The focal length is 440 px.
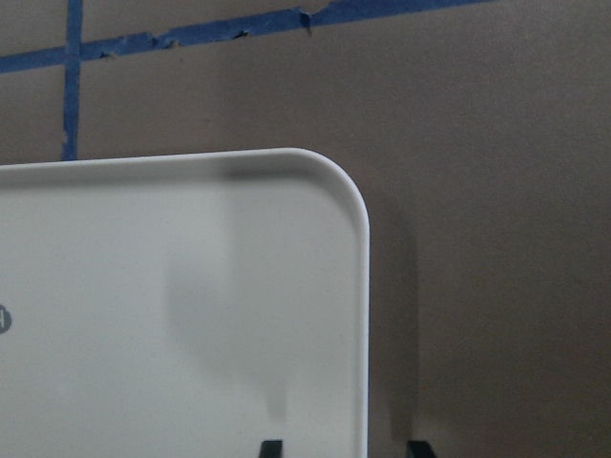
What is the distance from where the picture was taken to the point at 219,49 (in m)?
0.206

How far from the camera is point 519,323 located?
6.37 inches

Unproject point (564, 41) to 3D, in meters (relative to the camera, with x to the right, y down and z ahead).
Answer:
(0.095, -0.069, 0.162)

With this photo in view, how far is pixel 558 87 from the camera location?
0.162 m

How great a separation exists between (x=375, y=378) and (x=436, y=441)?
0.104 feet

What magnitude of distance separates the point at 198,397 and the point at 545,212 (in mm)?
162

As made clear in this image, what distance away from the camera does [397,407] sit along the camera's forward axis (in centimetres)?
17.2

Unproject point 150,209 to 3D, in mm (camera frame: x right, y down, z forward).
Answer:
(-74, -9, 210)

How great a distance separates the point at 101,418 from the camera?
21.1 cm

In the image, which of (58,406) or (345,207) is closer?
(345,207)

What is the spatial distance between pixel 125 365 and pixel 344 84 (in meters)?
0.164

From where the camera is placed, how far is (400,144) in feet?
0.584

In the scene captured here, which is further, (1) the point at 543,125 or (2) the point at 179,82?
(2) the point at 179,82

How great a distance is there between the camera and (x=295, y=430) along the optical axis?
18.2 centimetres

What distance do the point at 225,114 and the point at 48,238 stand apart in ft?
0.377

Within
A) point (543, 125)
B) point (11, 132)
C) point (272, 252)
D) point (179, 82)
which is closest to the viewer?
point (543, 125)

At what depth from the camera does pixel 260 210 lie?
193 millimetres

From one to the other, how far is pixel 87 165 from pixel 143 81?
0.163ft

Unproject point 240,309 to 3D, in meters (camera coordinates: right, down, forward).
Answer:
(-0.029, 0.036, 0.193)

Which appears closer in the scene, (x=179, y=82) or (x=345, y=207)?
(x=345, y=207)

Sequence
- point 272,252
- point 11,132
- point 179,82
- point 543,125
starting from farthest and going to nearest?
point 11,132 → point 179,82 → point 272,252 → point 543,125

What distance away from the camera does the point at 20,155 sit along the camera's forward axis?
241 mm

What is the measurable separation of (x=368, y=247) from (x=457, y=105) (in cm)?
6.6
